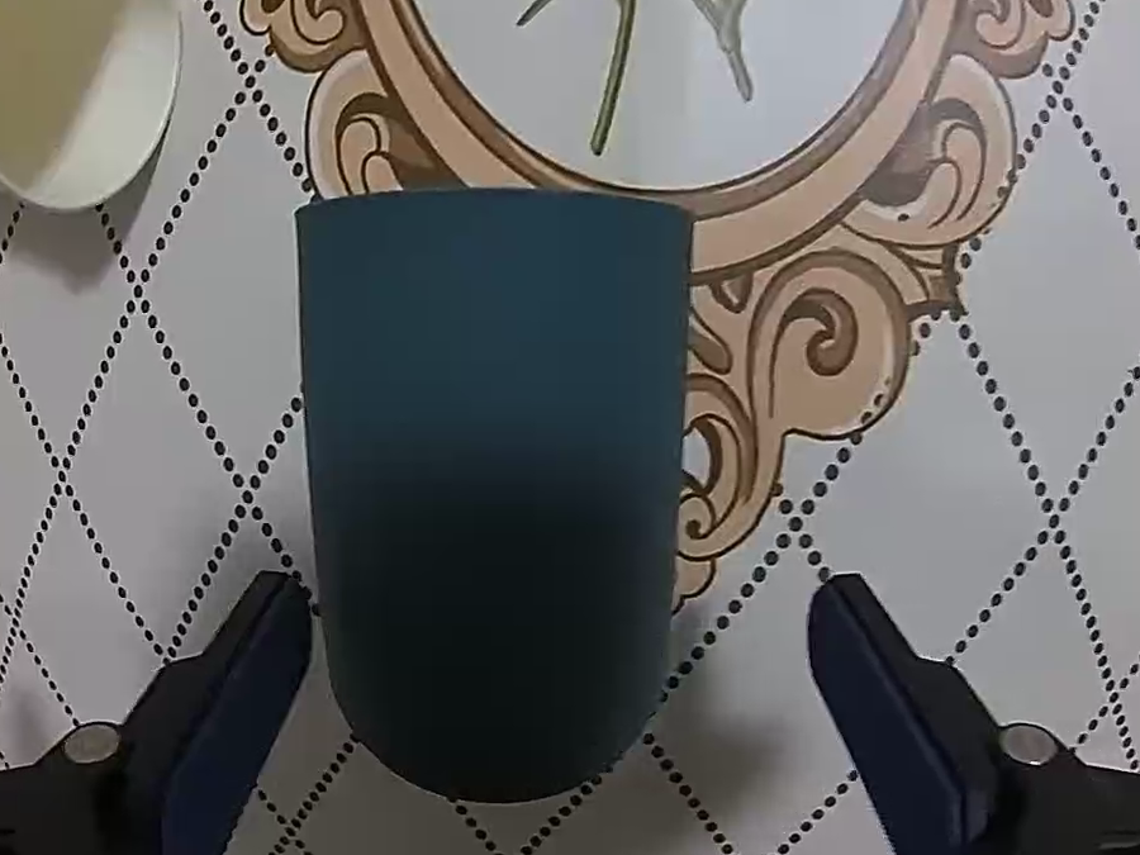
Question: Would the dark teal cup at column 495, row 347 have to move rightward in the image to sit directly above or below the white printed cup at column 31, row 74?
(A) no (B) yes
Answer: (A) no

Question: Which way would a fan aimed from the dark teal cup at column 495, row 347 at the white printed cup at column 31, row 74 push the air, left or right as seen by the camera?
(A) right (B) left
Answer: (B) left

